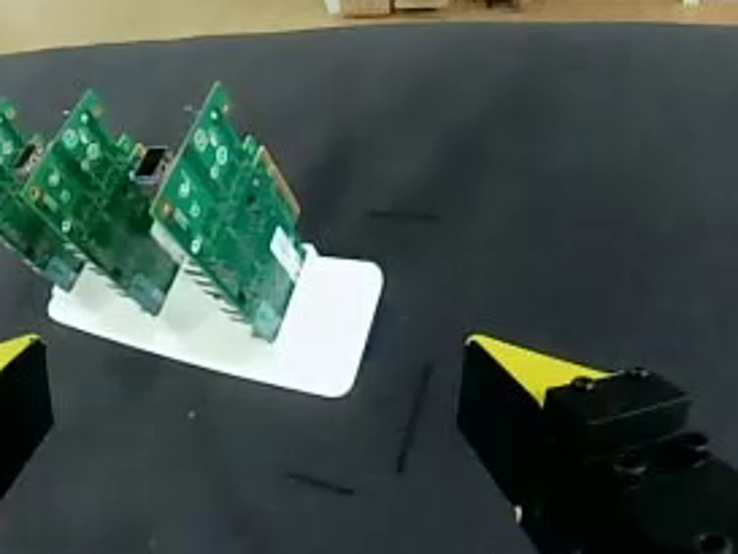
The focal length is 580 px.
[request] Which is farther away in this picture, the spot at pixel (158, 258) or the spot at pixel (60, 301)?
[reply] the spot at pixel (60, 301)
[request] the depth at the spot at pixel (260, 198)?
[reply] It's roughly 248 mm from the lens.
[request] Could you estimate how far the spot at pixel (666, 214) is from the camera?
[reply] Close to 289 mm.
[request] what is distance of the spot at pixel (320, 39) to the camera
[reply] The camera is 443 mm from the spot at pixel (320, 39).
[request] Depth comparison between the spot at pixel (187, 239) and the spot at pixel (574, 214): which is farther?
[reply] The spot at pixel (574, 214) is the more distant one.
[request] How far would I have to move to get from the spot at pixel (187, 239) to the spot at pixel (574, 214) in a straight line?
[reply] It's about 210 mm.
